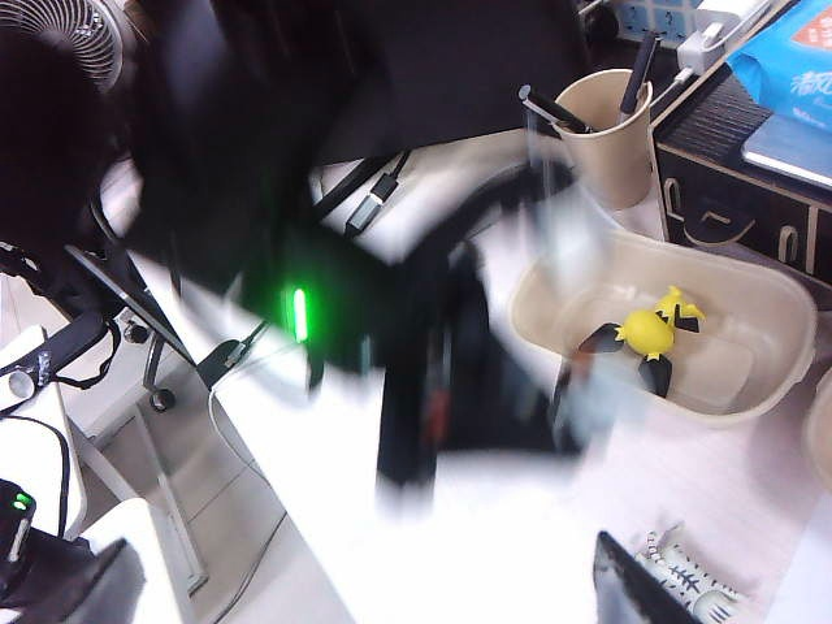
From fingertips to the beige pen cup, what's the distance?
419 mm
